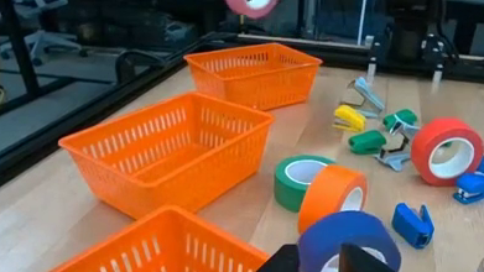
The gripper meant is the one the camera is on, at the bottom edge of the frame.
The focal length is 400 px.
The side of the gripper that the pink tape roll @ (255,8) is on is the left.
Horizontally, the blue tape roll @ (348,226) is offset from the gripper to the right.
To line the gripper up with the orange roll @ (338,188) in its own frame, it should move 2.9 cm right and 3.6 cm down.
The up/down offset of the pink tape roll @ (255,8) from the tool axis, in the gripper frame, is 9.6 cm up.
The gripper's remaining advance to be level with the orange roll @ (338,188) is 16.1 cm.
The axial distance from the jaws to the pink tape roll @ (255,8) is 39.0 cm.
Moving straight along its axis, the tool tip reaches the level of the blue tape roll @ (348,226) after 12.0 cm.
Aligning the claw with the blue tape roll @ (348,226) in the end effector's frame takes 3.0 cm right and 4.5 cm down.
